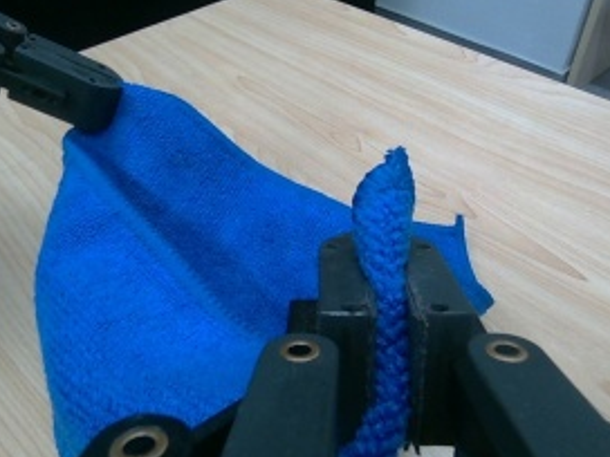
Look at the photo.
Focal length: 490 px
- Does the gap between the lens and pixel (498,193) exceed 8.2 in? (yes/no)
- yes
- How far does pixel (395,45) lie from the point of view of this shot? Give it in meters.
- 0.469 m
